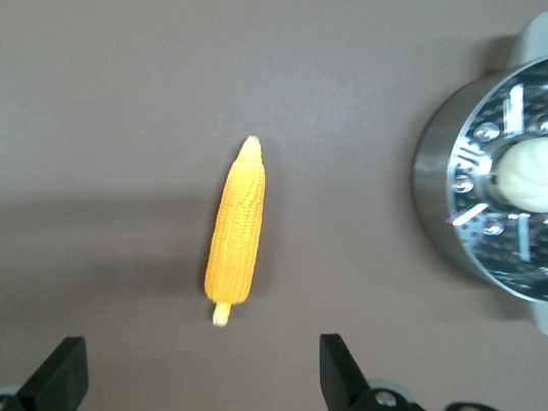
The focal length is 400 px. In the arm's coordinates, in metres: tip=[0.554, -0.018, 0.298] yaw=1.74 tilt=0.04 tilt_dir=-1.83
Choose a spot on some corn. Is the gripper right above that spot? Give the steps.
Corn: at (236, 228)
Going straight down, the gripper lands at: (227, 231)
Error right in the picture ≈ 0.010 m
Error up in the picture ≈ 0.004 m
Picture right, in the arm's axes = (cos(yaw), sin(yaw)) = (cos(1.74), sin(1.74)) = (-0.168, 0.986)
Picture up, in the arm's axes = (-sin(yaw), cos(yaw)) = (-0.986, -0.168)
Move = error right × picture right + error up × picture up = 0.010 × (-0.168, 0.986) + 0.004 × (-0.986, -0.168) = (-0.006, 0.009) m
Goal = tip + move = (0.554, -0.018) + (-0.006, 0.009) = (0.548, -0.009) m
Distance to move = √((-0.006)² + 0.009²) = 0.011 m
Lined up (within 0.02 m)? 0.011 < 0.02, so yes
